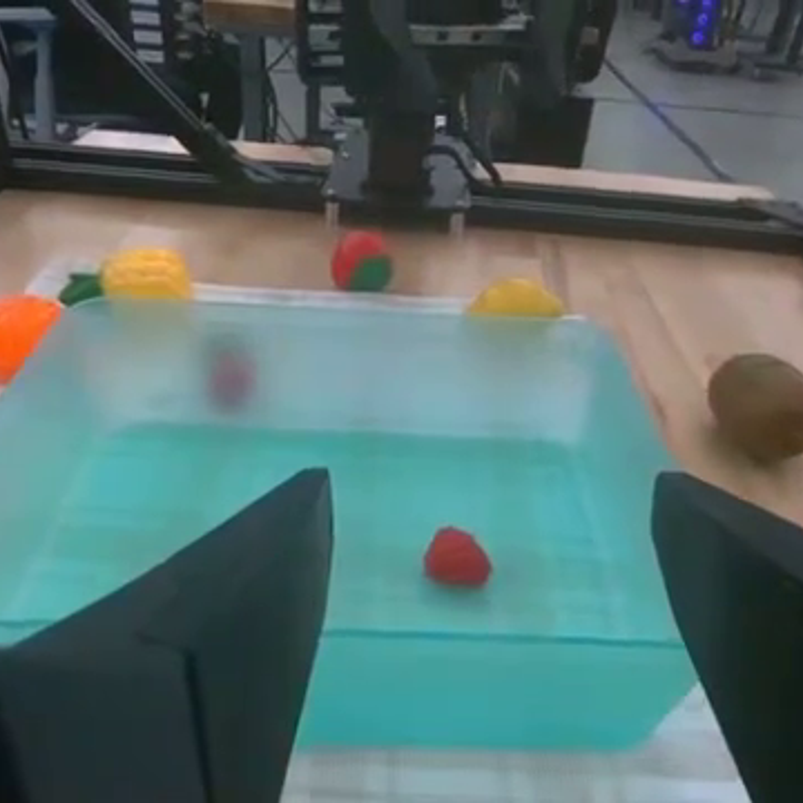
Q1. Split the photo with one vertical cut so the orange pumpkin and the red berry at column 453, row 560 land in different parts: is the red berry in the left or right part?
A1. Right

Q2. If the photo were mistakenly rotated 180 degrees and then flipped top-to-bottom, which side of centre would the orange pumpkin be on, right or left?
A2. Right

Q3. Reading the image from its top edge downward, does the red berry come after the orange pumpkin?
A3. Yes

